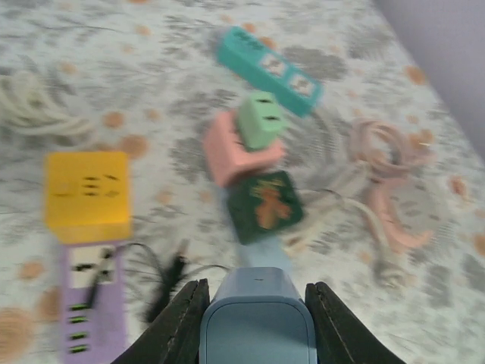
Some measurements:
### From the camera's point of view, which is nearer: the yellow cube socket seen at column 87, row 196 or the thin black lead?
That's the yellow cube socket.

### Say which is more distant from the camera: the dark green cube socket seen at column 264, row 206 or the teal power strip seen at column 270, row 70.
The teal power strip, I'd say.

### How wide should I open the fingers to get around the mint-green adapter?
Around 1.8 inches across.

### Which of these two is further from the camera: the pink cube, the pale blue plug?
The pink cube is further away.

